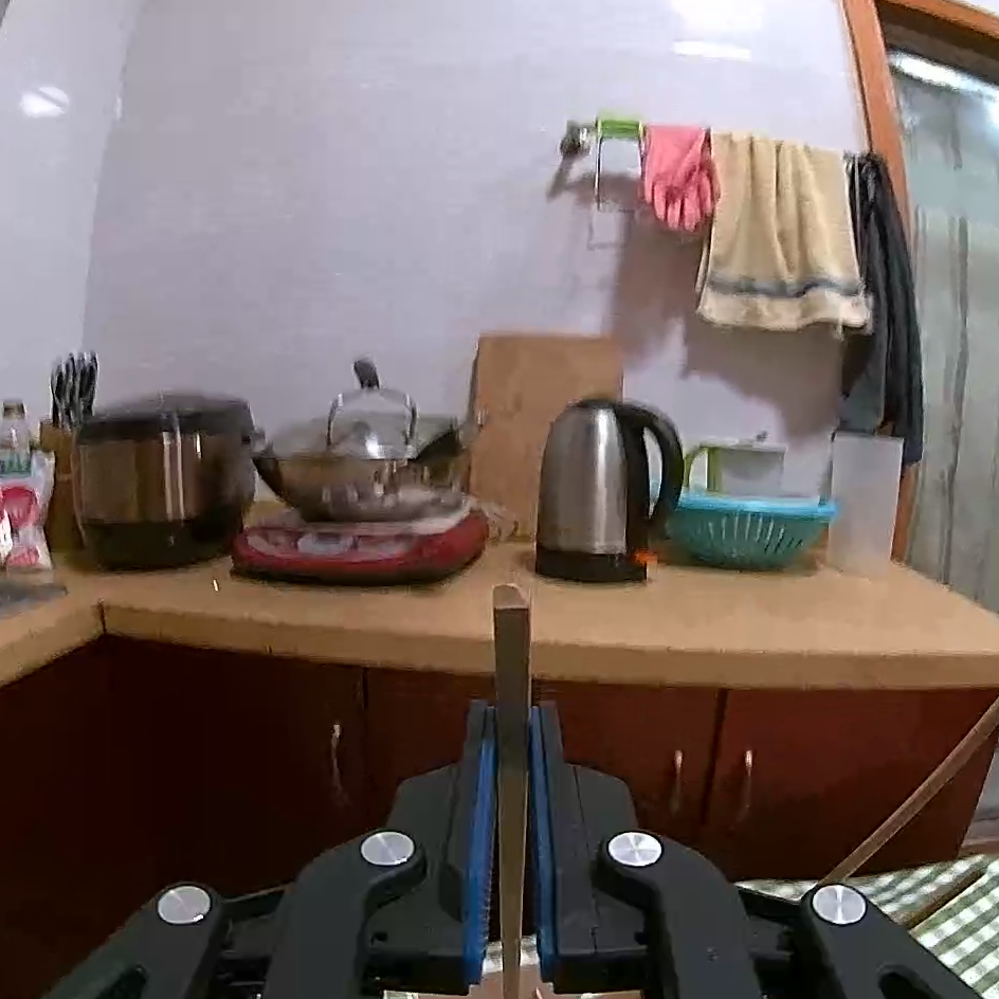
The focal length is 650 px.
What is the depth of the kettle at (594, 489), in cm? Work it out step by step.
True size ≈ 17.5 cm
Edges: (540, 482), (675, 501)
Apparent size = √((675 - 540)² + (501 - 482)²) = 136 px
Depth = focal length × true size / apparent size = 650 × 17.5 / 136 = 83.6 cm
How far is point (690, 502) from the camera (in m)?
0.868
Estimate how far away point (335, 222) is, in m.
1.105
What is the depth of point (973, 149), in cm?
109.6
